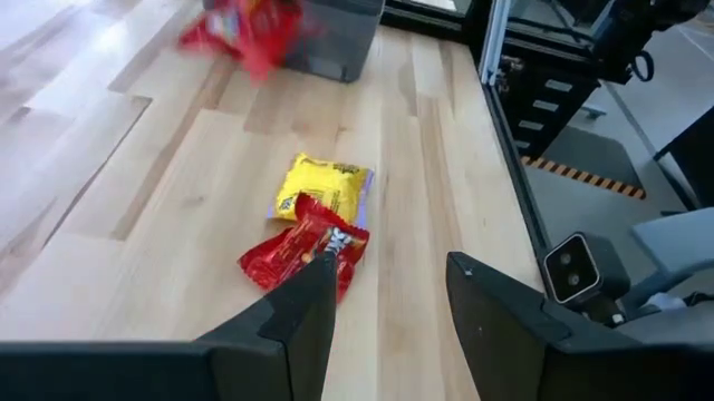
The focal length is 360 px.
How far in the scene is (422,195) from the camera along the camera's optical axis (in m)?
0.333

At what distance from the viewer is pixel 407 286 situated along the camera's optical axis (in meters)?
0.268

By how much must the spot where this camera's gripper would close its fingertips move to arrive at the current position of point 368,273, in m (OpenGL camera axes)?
(-0.004, -0.033, -0.159)

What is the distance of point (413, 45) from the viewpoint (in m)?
0.530

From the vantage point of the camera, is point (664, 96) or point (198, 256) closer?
point (198, 256)

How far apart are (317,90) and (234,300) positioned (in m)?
0.256

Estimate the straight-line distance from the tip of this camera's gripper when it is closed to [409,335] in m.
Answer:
0.154

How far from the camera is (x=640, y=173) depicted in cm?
206.4

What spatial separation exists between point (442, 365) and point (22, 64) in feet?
1.455

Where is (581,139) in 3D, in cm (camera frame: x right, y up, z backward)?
(133.2, 38.6, -215.7)

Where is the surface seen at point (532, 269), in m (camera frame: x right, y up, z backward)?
(0.146, -0.055, -0.305)

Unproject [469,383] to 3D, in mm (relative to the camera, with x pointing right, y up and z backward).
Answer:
(70, -117, -232)

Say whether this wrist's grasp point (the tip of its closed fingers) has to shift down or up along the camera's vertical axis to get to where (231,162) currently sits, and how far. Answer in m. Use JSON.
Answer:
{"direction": "up", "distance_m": 0.055}

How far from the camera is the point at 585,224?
1688 millimetres

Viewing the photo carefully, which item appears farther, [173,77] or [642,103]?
[642,103]

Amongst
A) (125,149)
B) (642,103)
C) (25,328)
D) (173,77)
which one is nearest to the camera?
(25,328)

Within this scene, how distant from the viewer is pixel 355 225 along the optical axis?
10.87 inches

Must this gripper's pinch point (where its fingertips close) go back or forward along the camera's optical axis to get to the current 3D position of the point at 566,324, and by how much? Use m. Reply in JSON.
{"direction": "back", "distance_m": 0.047}

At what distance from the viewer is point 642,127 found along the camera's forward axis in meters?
2.432

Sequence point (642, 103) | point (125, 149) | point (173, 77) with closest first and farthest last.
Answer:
point (125, 149) < point (173, 77) < point (642, 103)

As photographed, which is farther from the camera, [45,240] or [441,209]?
[441,209]

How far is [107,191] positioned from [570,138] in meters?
2.392

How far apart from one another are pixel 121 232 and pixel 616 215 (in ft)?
6.882

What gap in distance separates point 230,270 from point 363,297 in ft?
0.307

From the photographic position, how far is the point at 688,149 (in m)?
2.007

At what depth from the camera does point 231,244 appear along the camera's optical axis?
0.851ft
